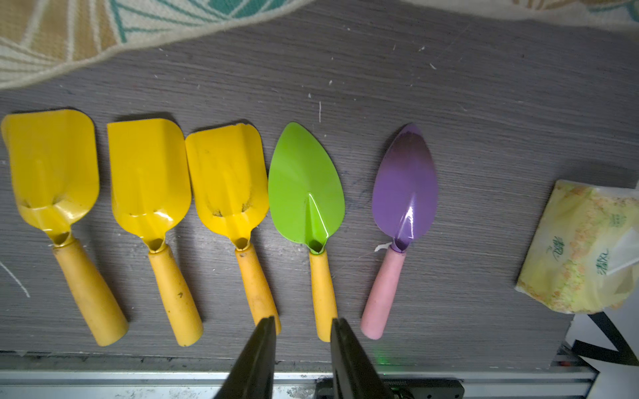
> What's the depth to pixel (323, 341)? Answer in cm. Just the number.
24.4
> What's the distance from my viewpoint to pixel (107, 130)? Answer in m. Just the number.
0.180
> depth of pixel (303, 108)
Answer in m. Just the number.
0.200
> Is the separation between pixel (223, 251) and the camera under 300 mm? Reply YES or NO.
YES
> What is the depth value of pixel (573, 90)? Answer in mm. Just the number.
218
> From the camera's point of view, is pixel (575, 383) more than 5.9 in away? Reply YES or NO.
YES
